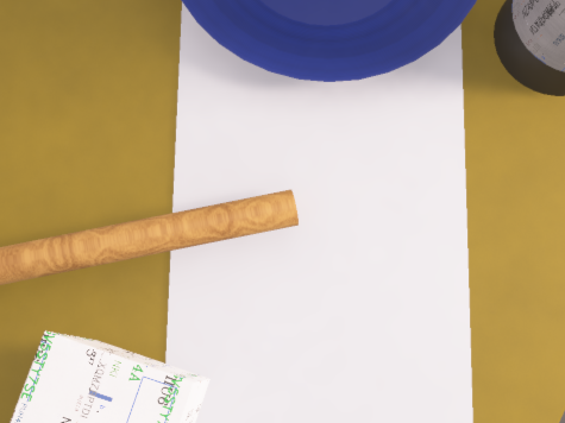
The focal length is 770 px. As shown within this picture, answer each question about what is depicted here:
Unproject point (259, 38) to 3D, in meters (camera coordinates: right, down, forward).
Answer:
(-0.016, -0.120, 0.534)

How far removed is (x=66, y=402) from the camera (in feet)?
1.203

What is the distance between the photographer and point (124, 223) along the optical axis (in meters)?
0.498

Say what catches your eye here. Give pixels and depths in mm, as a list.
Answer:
- box (104, 420): 366 mm

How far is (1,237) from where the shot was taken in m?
0.514

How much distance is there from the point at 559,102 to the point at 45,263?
0.369 meters

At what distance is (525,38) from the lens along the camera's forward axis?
1.668 feet

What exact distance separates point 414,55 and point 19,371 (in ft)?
1.112

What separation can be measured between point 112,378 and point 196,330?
0.138 m

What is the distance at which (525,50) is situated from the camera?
51.6 centimetres

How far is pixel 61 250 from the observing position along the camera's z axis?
488 millimetres

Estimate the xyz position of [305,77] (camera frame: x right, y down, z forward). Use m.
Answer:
(0.015, -0.090, 0.520)

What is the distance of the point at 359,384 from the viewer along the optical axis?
50.3 centimetres

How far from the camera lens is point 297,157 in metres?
0.532
